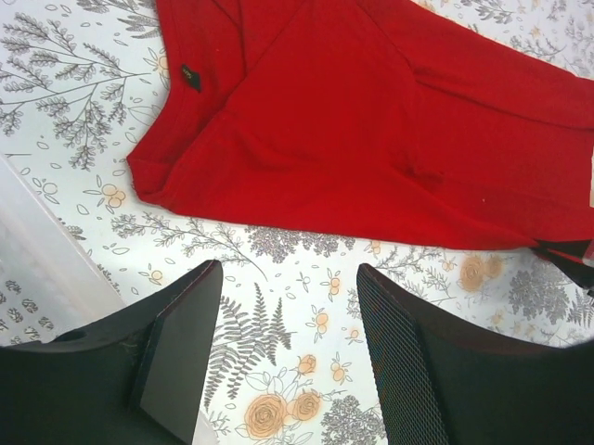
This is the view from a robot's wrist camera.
Input: Which one's closer to the fingers, the red fabric near <357, 118> or the small dark label?
(A) the small dark label
(B) the red fabric
Output: (A) the small dark label
